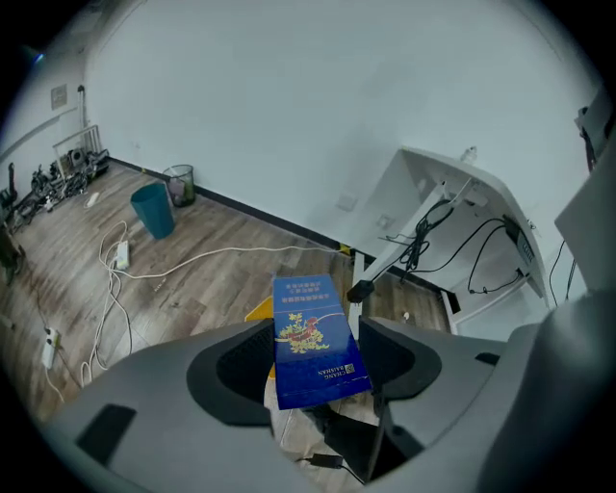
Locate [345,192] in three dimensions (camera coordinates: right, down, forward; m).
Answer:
(0.177, -0.314, 0.798)

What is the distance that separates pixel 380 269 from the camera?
0.670 metres

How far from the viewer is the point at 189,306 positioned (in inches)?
21.58

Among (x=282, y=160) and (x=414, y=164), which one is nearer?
(x=414, y=164)

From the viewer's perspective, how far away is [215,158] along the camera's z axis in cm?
82.2

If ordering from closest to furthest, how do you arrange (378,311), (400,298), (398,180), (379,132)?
(379,132), (398,180), (378,311), (400,298)

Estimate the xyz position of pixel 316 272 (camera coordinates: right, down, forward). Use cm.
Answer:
(1.3, 16.7, 91.4)

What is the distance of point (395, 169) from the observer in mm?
643

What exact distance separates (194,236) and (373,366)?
1.109 metres

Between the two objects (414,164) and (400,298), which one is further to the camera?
(400,298)

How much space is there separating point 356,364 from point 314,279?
70 mm

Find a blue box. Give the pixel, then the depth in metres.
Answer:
[315,342], 0.087 metres

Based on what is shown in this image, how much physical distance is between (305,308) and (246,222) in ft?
3.485

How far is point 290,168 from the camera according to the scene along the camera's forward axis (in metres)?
0.778

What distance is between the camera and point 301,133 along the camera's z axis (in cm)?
63.7

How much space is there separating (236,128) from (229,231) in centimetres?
66.3

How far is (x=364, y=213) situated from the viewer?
2.794 feet

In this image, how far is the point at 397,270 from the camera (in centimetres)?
106.8
